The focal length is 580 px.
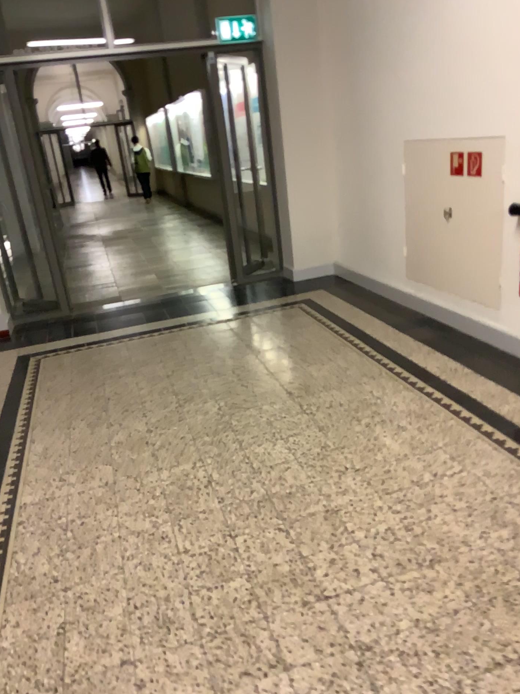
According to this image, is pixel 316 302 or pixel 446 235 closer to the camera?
pixel 446 235

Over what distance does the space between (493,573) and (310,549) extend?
60cm

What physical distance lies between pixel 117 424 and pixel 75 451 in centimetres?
30

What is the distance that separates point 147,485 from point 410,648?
132 cm

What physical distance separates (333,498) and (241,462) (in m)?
0.50

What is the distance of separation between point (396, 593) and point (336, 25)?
15.0 ft

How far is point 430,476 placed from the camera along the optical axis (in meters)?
2.37

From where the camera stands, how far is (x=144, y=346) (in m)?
4.32

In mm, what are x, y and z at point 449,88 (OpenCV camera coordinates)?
(1151, -1565, 3504)

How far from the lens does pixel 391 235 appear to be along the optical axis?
454 centimetres

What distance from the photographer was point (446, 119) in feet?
11.7

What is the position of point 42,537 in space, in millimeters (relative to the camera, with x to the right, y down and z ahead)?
(-858, 752, 2294)

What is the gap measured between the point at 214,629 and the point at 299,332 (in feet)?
8.83

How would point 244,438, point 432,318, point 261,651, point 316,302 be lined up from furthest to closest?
point 316,302 → point 432,318 → point 244,438 → point 261,651

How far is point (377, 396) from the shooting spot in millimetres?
3114

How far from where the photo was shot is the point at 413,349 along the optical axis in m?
3.66

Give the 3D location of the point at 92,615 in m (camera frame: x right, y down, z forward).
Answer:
(-0.54, 0.87, 1.88)

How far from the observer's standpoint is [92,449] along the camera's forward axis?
292 cm

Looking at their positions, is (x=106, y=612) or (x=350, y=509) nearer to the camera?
(x=106, y=612)

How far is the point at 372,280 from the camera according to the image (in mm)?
4977

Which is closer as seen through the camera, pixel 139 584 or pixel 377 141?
pixel 139 584

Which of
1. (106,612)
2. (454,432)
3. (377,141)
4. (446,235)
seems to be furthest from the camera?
(377,141)

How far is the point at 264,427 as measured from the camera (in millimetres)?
2945
